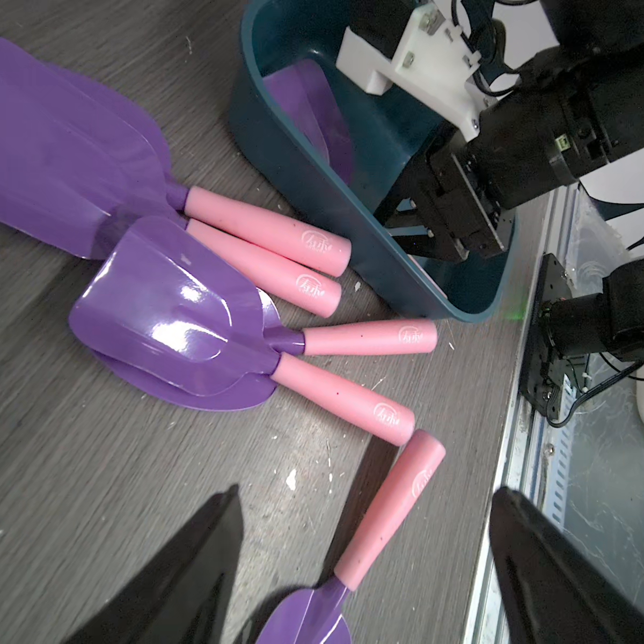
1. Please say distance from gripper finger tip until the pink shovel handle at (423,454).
162 millimeters
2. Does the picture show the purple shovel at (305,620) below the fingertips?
yes
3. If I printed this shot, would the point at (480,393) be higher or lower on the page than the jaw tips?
higher
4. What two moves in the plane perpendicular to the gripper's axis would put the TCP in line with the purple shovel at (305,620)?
left: 31 millimeters / down: 156 millimeters
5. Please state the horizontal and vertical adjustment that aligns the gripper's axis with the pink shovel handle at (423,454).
right: 44 millimeters / down: 105 millimeters
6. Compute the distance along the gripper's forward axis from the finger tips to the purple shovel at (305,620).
47 millimeters
